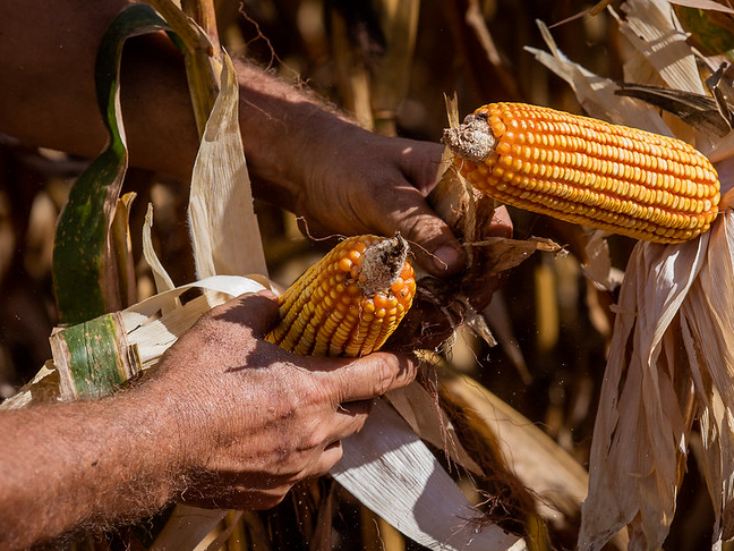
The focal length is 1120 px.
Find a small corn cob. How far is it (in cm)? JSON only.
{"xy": [588, 171], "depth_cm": 62.0}
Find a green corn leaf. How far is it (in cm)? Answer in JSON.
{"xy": [100, 193], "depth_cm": 70.2}
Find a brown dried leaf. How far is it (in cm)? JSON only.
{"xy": [683, 107], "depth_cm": 70.4}
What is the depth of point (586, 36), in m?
0.94
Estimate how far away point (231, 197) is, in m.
0.70
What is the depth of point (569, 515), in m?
0.84
